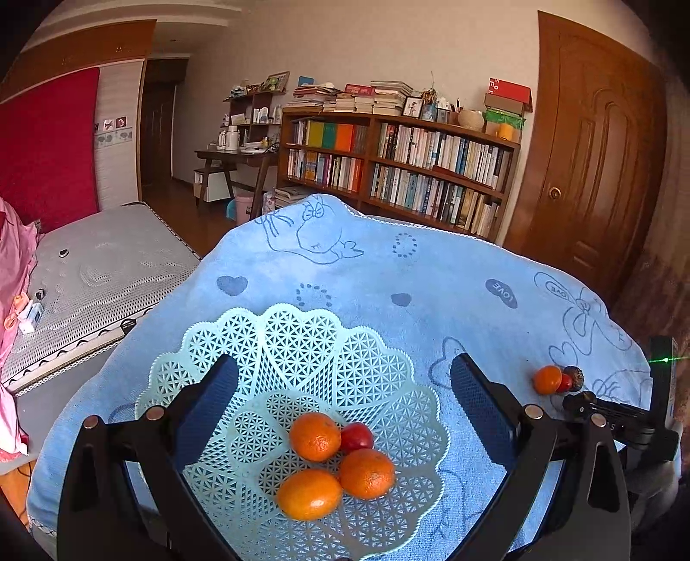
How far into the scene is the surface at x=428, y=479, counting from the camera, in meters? 0.14 metres
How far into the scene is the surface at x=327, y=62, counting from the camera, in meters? 1.52 metres
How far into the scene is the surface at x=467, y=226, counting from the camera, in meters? 1.28 metres
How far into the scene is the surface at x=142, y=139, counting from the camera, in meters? 3.43 metres
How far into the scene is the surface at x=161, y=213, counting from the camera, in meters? 2.57 metres
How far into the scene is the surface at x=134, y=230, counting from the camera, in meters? 1.26 metres
